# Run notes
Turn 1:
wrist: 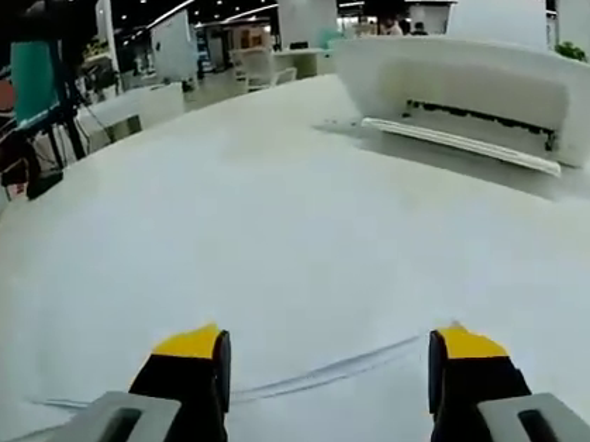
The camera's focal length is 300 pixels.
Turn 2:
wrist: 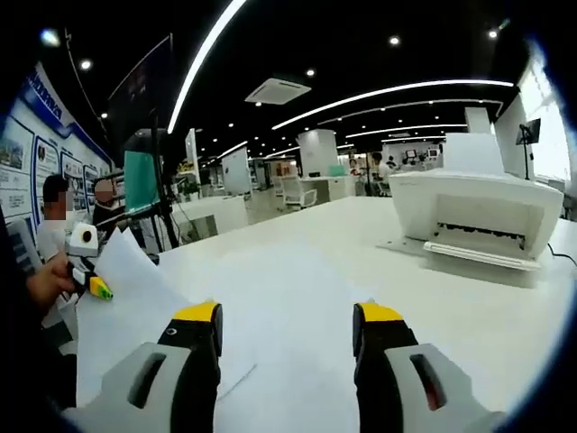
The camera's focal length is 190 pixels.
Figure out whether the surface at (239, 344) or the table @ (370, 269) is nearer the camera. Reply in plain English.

the surface at (239, 344)

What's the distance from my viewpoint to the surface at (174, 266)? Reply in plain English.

Roughly 38.8 cm.

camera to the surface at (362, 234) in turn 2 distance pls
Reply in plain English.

Roughly 44.8 cm from the viewpoint.

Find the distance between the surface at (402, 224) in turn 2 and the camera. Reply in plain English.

About 36.7 cm.

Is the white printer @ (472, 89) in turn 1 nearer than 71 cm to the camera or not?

Yep.

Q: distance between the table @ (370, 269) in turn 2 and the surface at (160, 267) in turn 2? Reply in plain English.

Just about 46.3 cm.

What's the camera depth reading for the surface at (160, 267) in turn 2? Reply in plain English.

Estimated at 38.4 cm.

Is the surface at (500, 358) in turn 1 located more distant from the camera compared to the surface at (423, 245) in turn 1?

Nope.

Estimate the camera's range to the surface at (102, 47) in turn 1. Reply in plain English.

Roughly 240.9 cm from the viewpoint.

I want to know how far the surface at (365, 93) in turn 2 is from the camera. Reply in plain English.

314.8 cm, roughly.

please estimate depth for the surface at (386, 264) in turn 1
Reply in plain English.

Estimated at 19.6 cm.

